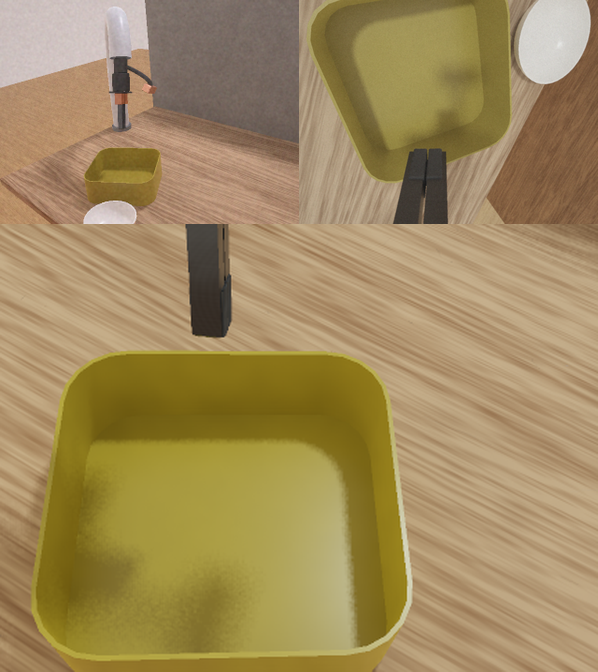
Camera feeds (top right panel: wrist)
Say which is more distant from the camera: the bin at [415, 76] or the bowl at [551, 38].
bowl

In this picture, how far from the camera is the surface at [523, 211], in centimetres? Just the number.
68.1

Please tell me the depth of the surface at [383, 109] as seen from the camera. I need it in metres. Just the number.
0.314

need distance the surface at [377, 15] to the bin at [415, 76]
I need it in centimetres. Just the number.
9.5

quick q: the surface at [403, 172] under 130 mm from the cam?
No.

